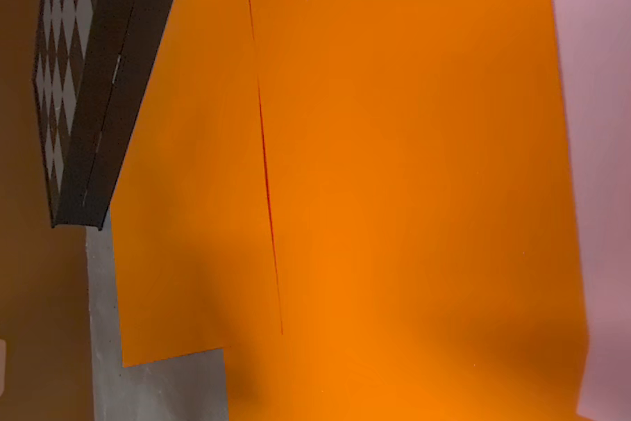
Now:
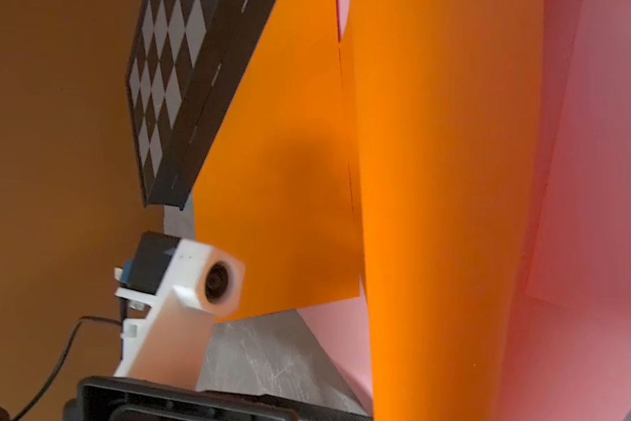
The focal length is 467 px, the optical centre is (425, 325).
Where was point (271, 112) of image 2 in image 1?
[180, 115]
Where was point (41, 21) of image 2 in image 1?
out of view
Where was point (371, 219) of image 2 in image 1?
moved
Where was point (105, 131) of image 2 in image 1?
[14, 139]
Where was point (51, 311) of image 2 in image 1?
out of view
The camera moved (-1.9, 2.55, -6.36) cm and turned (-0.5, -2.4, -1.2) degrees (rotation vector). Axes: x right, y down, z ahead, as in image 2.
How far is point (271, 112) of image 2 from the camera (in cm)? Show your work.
Same point in image 1: (180, 115)
Lens distortion: small, but non-square pixels can throw off triangulation
Depth ≈ 35.7 cm
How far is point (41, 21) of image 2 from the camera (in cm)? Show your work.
Same point in image 1: out of view, so can't triangulate
Depth ≈ 53.1 cm
